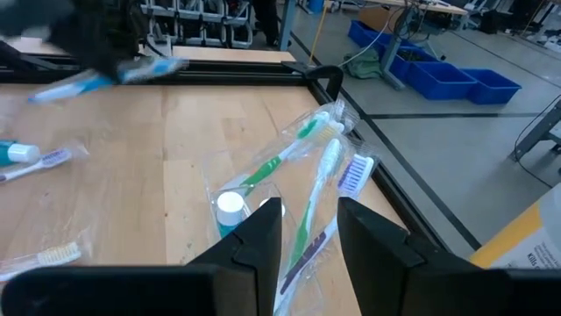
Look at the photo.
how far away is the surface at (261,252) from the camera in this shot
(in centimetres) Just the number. 6.3
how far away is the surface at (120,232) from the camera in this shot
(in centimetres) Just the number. 30.0
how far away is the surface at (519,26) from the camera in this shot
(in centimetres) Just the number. 480.1
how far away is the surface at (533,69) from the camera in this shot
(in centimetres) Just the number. 389.2
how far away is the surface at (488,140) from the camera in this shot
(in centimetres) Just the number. 242.7
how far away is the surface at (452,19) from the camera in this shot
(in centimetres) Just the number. 275.2
